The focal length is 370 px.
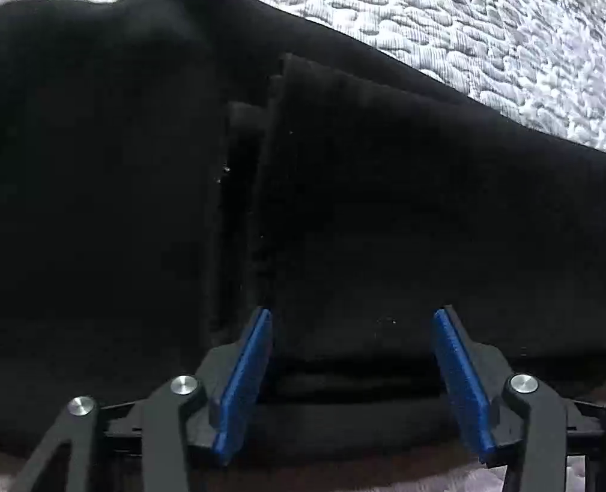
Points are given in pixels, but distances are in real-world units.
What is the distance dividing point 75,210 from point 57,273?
0.02 meters

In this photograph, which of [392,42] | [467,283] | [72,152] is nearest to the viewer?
[72,152]

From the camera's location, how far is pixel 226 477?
0.12m

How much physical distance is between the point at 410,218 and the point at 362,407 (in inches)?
2.99

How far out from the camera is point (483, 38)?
218 mm

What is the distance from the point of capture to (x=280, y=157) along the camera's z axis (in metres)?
0.12

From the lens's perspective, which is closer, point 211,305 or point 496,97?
point 211,305

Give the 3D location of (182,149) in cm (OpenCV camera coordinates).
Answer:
(-4.6, -3.5, 13.0)

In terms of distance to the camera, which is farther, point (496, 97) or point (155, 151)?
point (496, 97)

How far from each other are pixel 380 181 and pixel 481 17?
21.3 cm

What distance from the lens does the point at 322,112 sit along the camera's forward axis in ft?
0.40

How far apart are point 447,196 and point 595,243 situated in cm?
11.0

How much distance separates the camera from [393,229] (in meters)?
0.14

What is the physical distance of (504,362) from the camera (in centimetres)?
8.1

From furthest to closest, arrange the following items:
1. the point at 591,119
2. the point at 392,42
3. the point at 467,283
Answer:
the point at 591,119
the point at 392,42
the point at 467,283

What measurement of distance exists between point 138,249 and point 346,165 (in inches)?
3.15

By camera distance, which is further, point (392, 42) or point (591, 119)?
point (591, 119)

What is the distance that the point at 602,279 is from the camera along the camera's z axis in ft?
0.53

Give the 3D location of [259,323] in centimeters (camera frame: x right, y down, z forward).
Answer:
(-1.3, 2.3, 10.7)

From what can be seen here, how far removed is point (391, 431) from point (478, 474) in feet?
0.20

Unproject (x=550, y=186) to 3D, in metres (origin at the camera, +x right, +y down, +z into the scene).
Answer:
(0.123, -0.029, 0.154)

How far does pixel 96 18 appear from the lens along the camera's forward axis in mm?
118

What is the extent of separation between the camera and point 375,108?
0.13m
